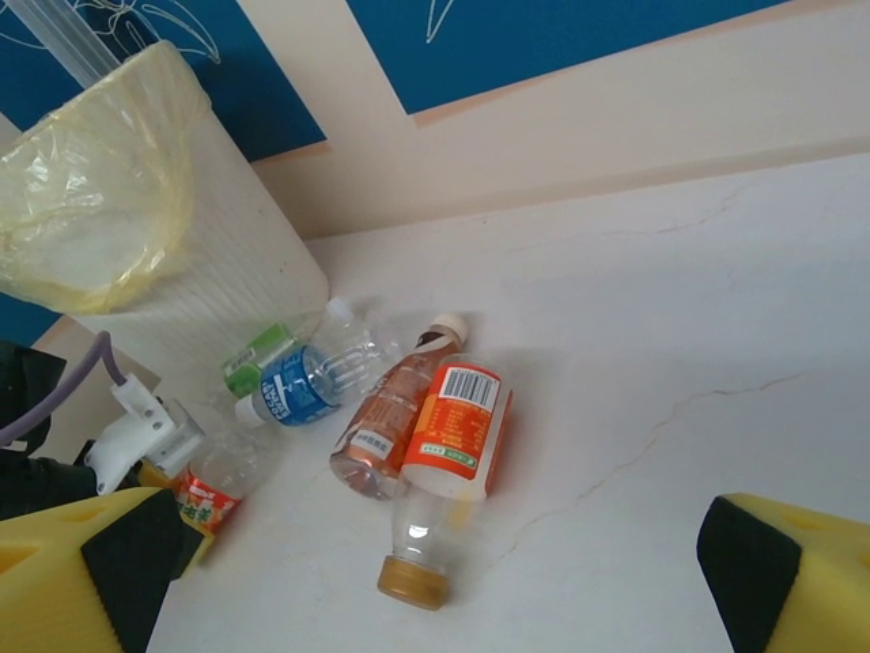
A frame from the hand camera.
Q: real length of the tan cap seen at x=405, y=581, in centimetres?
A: 3.9 centimetres
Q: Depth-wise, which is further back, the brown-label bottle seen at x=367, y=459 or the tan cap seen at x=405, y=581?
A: The brown-label bottle
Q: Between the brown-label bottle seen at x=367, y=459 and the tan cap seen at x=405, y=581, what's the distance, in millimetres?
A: 82 millimetres
